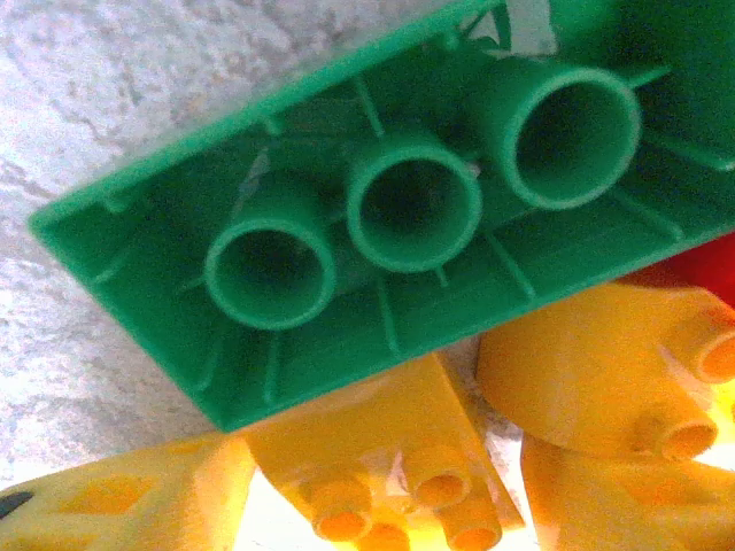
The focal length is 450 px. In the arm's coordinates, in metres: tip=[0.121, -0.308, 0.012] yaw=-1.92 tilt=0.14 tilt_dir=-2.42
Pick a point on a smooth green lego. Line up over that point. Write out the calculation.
Smooth green lego: at (434, 186)
Where the gripper would land: (379, 445)
Gap right in the image ≈ 0.006 m
Gap up in the image ≈ 0.059 m
Image right, in the arm's axes = (cos(yaw), sin(yaw)) = (cos(-1.92), sin(-1.92)) = (-0.342, -0.940)
Image up, in the arm's axes = (-sin(yaw), cos(yaw)) = (0.940, -0.342)
Move = gap right × image right + gap up × image up = 0.006 × (-0.342, -0.940) + 0.059 × (0.940, -0.342) = (0.053, -0.026) m
Target = tip + move = (0.121, -0.308) + (0.053, -0.026) = (0.174, -0.334) m
Length of the move = √(0.053² + (-0.026)²) = 0.059 m
Lined up to begin with (within 0.02 m)? 0.059 ≥ 0.02, so no
